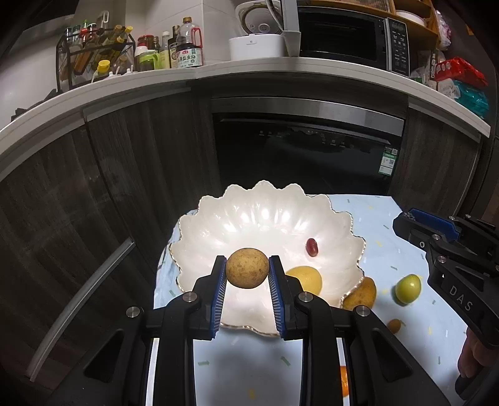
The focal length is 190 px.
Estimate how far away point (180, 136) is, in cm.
52.5
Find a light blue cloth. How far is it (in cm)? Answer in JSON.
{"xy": [367, 212], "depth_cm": 38.7}
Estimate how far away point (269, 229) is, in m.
0.361
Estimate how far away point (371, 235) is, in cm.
33.5
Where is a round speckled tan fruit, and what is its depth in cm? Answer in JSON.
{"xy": [247, 267], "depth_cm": 10.6}
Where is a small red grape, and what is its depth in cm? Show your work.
Pixel: (311, 247)
Opposite edges: (309, 238), (314, 257)
Apparent size = √((314 − 309)² + (257 − 238)²) = 20 px
Real size ≈ 3.2 cm
Depth = focal length × real size / apparent size = 190 × 3.2 / 20 = 30.4 cm
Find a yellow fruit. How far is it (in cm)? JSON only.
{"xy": [307, 278], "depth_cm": 21.6}
